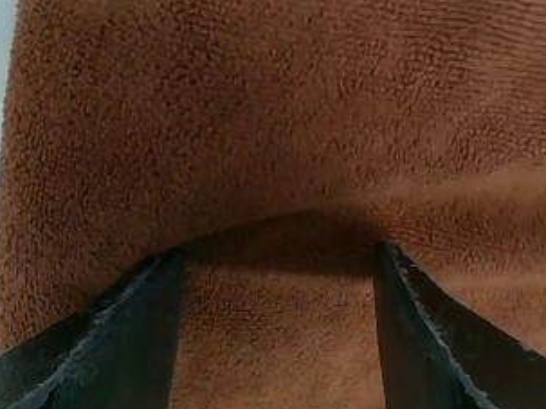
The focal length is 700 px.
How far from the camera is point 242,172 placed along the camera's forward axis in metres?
0.126

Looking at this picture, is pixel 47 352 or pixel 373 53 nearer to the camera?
pixel 47 352

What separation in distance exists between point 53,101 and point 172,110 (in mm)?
19

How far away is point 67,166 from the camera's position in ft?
0.392

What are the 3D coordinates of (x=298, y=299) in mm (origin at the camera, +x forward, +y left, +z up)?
(156, -6, -21)

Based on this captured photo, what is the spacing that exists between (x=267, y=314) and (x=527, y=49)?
0.254 ft

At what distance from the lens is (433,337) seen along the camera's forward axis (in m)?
0.093

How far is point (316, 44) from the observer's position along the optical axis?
0.117m

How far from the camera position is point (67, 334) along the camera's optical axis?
3.93 inches

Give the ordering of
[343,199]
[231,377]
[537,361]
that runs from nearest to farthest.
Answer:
[537,361], [343,199], [231,377]

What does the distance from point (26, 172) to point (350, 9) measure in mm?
61

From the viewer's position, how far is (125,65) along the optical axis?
112 mm

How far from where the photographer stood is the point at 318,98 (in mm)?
122

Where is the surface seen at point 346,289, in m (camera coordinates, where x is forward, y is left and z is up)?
(0.158, -0.017, -0.019)

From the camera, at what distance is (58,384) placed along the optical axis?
8.2cm

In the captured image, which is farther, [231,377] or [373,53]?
[231,377]

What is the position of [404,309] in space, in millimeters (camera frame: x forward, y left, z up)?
(107, -20, -16)

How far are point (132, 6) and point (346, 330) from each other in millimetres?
93

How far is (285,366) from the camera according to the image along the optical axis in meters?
0.167

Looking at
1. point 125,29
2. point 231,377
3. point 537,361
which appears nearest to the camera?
point 537,361

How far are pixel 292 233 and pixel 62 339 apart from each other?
0.058 m

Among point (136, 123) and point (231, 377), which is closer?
point (136, 123)
